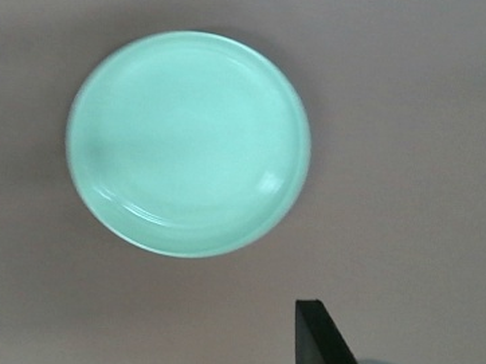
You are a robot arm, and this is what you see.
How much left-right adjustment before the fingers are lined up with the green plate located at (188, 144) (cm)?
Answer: right by 2.4
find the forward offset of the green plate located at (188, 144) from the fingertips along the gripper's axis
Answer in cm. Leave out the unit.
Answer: 29.2
